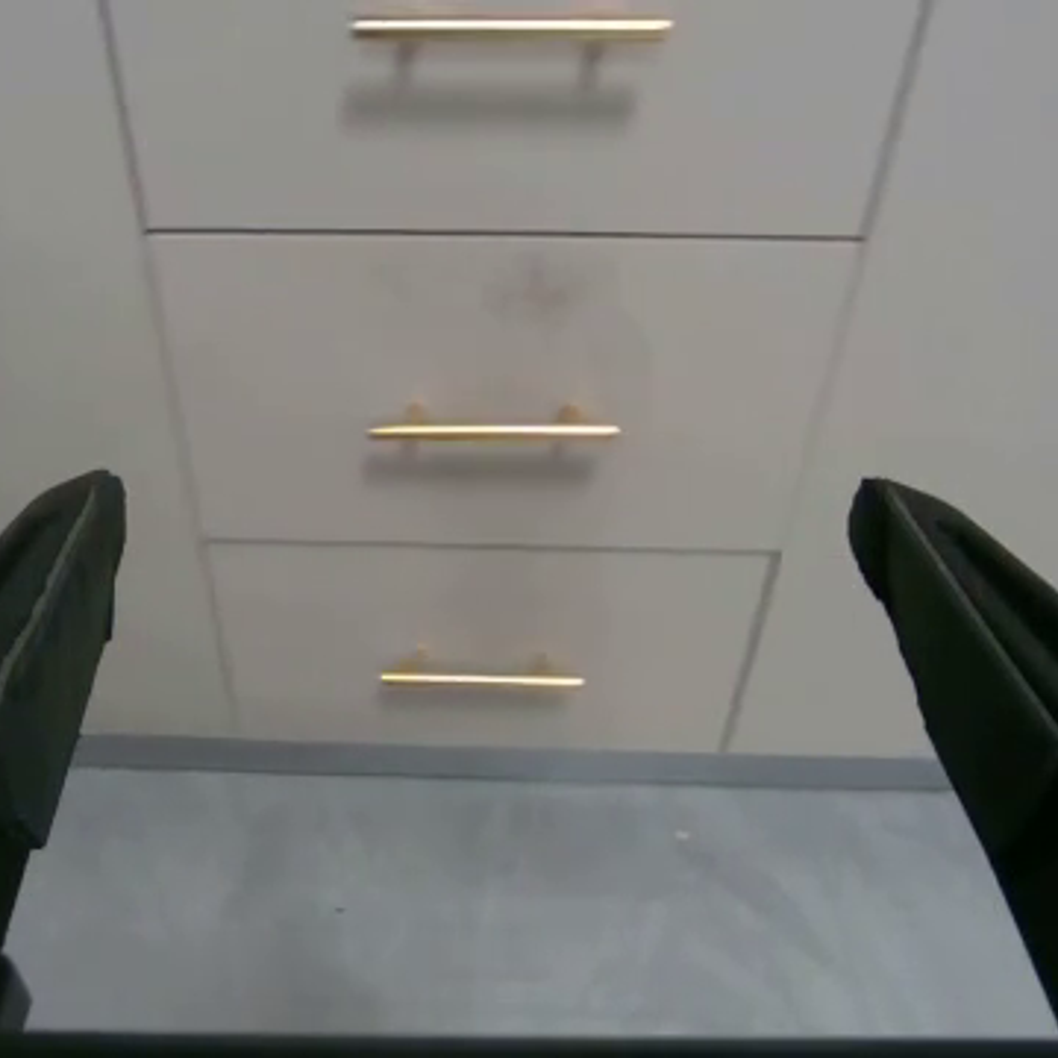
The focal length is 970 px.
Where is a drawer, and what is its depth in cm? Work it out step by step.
Location: (706, 130)
Edges: (130, 117), (886, 117)
Span in pixels = 886 - 130 = 756 px
True span ≈ 40.2 cm
Distance = focal length · true span / span in pixels = 970 · 40.2 / 756 = 51.6 cm
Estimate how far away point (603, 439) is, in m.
0.631
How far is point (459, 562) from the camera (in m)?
0.708
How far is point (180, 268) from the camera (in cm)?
56.4
